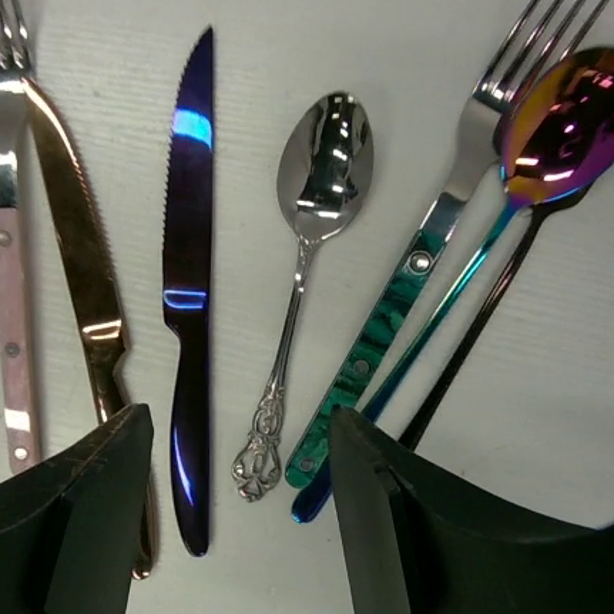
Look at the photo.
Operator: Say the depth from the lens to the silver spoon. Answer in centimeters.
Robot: 19.9
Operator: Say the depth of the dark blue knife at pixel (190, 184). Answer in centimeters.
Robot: 22.3
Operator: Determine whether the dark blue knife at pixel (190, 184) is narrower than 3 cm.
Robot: yes
